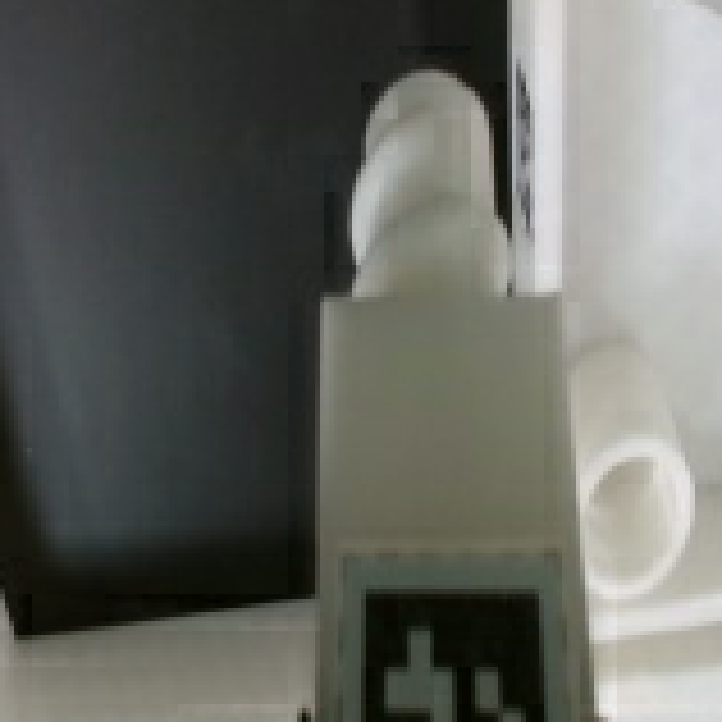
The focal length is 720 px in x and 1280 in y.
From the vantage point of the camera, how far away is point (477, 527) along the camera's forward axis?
8.0cm

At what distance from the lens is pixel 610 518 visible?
20.2 centimetres

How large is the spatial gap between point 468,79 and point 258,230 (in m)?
0.060

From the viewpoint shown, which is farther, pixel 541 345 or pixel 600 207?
pixel 600 207

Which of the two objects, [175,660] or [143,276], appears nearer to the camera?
[143,276]

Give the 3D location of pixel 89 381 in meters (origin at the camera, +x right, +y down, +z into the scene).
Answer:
(-0.077, 0.003, 0.212)

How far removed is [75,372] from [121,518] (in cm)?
3.1

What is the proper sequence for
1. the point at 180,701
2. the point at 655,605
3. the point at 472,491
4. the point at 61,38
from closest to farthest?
the point at 472,491
the point at 61,38
the point at 655,605
the point at 180,701

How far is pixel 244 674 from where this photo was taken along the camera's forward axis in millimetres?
227

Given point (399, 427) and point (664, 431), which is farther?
point (664, 431)

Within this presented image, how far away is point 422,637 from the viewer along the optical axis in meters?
0.077

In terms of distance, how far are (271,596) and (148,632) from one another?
0.132 feet

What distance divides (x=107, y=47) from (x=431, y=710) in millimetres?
141

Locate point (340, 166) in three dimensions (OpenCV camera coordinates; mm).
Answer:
(-5, -28, 189)

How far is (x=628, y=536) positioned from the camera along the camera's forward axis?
20.0 centimetres

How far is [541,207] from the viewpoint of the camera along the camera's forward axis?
16.1cm

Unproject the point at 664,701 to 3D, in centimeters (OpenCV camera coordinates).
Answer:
(9.2, 5.8, 21.2)

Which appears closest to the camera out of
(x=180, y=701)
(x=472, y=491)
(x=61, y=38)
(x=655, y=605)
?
(x=472, y=491)

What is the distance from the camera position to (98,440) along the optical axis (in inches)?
8.58

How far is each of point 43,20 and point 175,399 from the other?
66 millimetres

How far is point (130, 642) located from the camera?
237 millimetres

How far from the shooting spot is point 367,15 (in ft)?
0.580

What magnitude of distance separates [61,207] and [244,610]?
8.9cm
